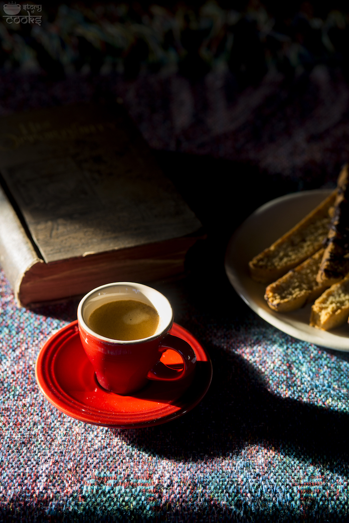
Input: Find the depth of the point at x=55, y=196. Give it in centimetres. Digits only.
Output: 61.7
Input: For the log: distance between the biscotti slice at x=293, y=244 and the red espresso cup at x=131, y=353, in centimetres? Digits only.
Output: 22.2
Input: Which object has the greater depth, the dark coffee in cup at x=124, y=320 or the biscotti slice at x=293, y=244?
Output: biscotti slice
